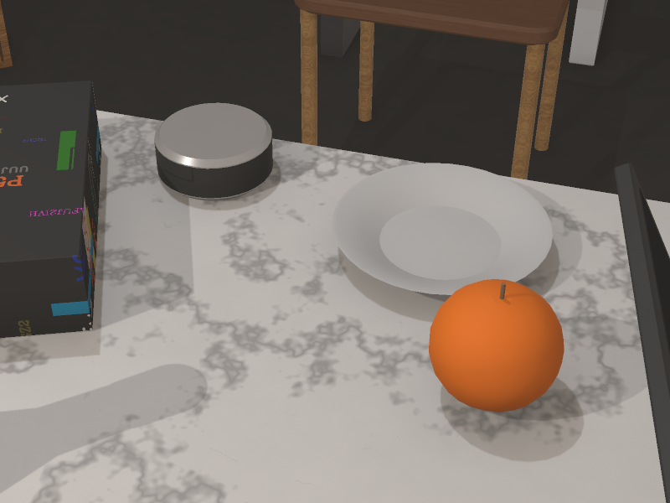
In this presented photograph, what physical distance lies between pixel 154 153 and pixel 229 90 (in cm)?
168.7

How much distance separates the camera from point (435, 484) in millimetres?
603

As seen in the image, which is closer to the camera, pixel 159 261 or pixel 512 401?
pixel 512 401

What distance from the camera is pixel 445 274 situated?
2.419ft

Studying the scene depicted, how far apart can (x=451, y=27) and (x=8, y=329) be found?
4.074 feet

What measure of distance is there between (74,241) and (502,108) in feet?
6.206

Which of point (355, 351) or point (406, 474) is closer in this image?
point (406, 474)

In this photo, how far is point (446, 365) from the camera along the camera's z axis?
2.027 feet

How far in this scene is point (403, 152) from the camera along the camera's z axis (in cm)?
232.4

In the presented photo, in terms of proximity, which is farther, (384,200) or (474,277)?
(384,200)

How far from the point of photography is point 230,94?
250.3 centimetres

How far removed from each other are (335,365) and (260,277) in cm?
9.5

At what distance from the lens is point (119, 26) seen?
2756 millimetres

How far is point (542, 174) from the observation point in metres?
2.262

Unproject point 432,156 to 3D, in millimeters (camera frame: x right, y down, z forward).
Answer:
(200, -195, 2312)

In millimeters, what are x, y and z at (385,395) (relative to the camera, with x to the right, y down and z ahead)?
(29, 83, 656)

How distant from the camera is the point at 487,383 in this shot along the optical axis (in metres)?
0.607

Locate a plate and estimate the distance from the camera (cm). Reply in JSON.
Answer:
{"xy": [440, 227], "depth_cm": 77.7}
